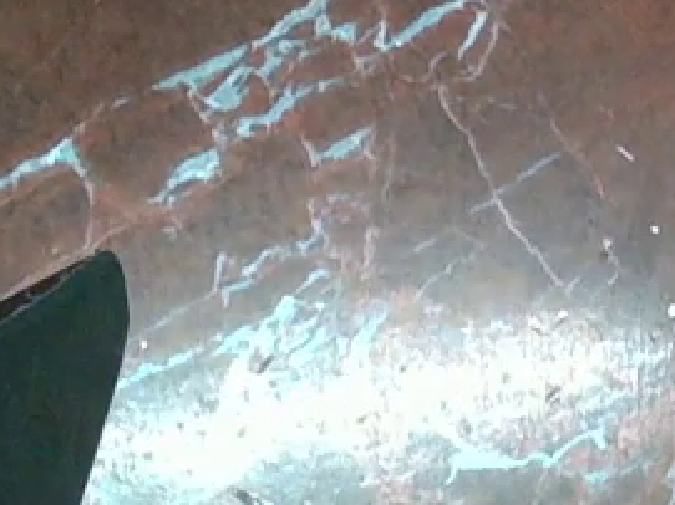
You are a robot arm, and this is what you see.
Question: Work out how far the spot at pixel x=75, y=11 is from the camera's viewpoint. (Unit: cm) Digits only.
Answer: 20.9

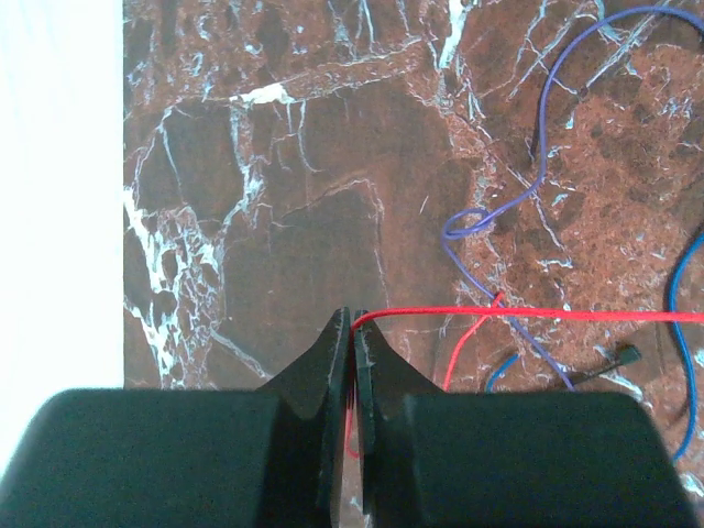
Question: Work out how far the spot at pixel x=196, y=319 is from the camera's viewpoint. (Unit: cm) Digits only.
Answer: 31.9

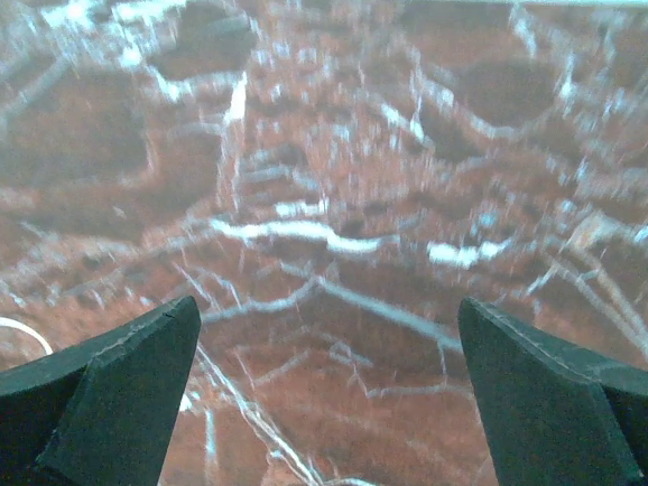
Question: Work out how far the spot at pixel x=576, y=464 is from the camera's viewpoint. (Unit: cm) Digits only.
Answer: 7.7

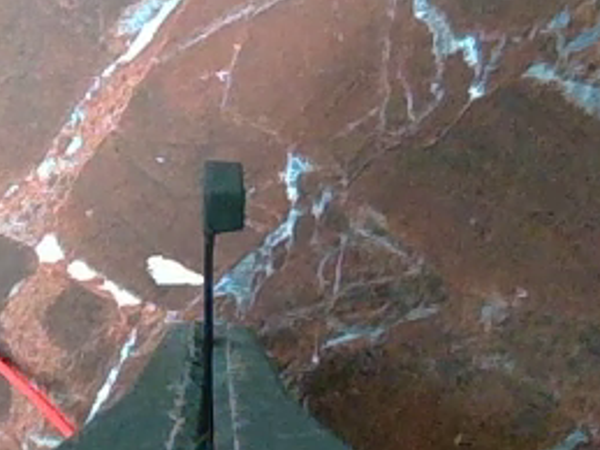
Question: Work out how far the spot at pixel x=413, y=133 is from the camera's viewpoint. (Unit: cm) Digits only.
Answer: 15.0

